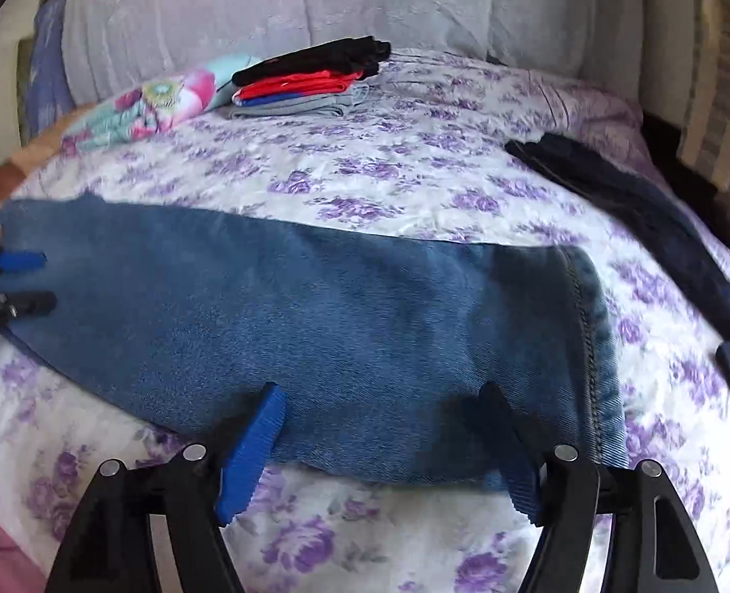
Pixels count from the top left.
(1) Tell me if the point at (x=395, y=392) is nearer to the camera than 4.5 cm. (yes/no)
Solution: no
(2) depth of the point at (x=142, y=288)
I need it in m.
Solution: 0.144 m from the camera.
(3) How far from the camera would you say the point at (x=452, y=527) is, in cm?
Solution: 8.0 cm or so.
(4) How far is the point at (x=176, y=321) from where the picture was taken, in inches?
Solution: It's about 5.1 in away.
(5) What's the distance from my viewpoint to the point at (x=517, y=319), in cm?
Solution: I'd estimate 12.3 cm.
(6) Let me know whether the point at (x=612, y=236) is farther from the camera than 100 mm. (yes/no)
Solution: yes
